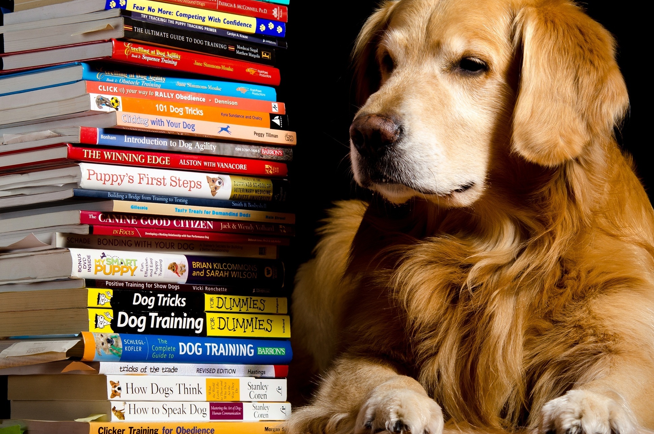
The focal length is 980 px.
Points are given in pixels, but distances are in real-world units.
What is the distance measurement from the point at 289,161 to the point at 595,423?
116 centimetres

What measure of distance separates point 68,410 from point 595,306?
1.26 m

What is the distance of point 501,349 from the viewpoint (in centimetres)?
230

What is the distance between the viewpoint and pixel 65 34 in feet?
8.07

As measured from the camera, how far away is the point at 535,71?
2.39 meters

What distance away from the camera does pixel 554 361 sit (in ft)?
7.40

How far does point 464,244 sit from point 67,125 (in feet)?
3.35

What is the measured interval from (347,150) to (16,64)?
983 millimetres

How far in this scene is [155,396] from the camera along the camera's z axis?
2347mm

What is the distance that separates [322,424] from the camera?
7.42ft

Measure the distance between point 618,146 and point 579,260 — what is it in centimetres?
39

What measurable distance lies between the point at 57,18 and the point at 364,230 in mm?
961

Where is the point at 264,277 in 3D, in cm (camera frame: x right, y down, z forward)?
(-17, 16, 260)

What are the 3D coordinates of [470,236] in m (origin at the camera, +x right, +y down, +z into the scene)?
(0.36, 0.05, 2.48)

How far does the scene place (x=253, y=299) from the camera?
8.43 ft

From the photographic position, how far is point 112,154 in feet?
7.83

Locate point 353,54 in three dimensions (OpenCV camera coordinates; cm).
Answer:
(8, -49, 297)

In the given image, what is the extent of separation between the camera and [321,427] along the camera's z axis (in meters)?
2.26
